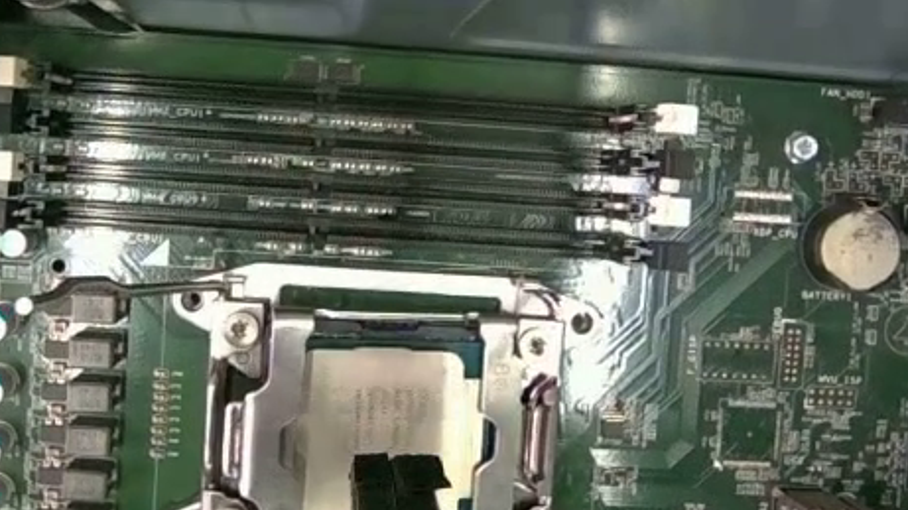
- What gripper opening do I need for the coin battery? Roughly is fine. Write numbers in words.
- twenty-four millimetres
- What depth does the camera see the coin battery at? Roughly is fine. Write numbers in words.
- one hundred eighty-eight millimetres
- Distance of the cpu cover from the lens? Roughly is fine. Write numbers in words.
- one hundred eighty-six millimetres
